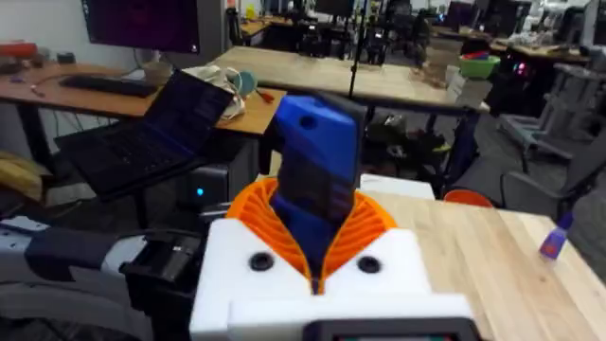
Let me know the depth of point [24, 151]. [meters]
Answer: 1.997 meters
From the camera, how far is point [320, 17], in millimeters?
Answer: 3736 millimeters
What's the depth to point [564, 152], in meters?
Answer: 2.950 meters
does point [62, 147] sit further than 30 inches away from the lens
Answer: Yes
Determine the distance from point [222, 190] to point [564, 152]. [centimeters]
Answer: 293.9 centimeters
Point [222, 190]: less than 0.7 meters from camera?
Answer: No
